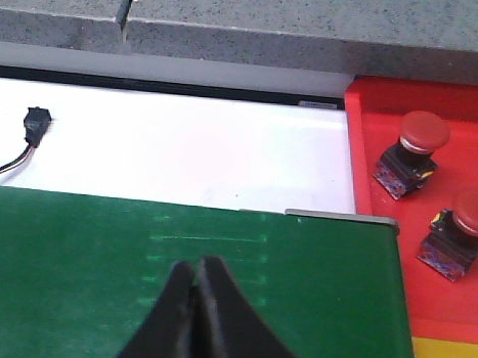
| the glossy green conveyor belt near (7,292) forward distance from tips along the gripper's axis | 7 in |
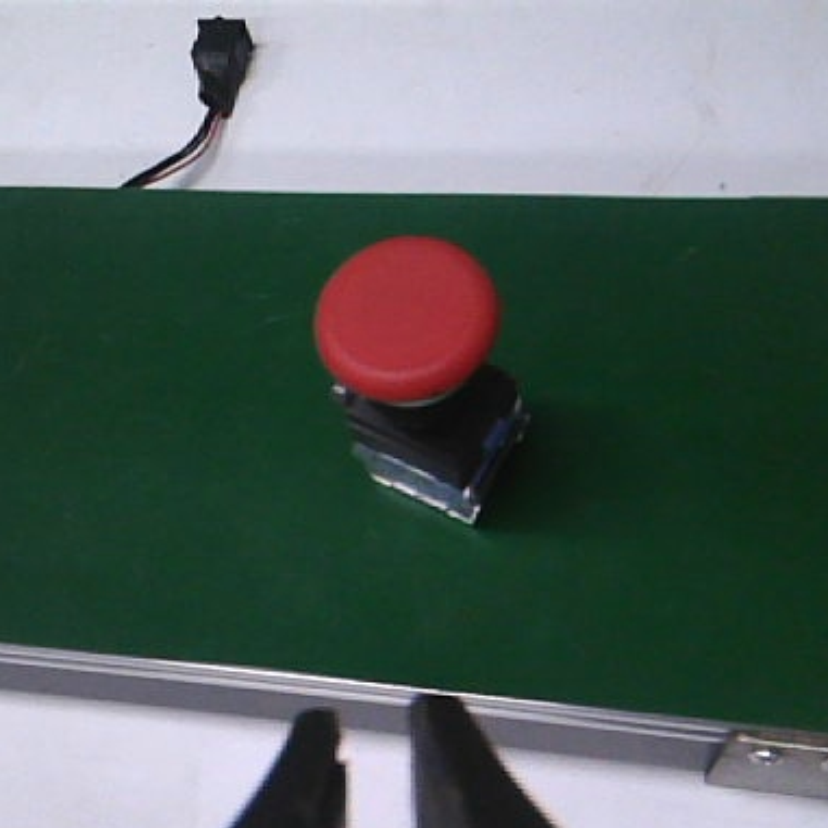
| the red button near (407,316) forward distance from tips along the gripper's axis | 4 in |
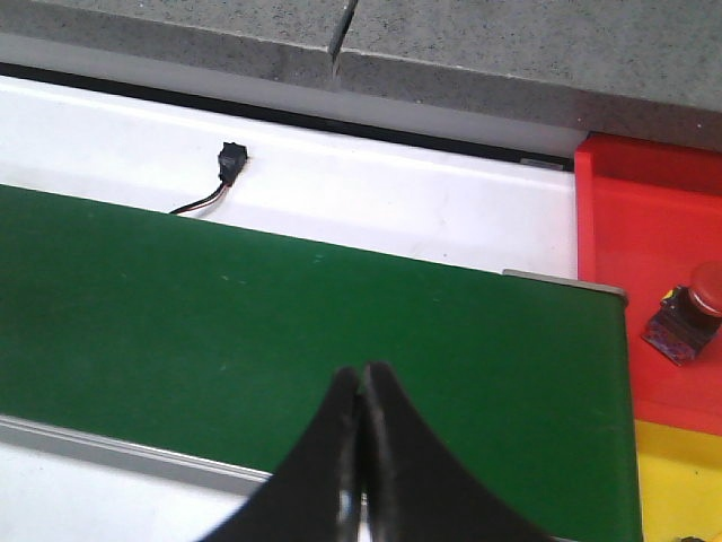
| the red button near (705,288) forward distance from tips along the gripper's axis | 9 in |
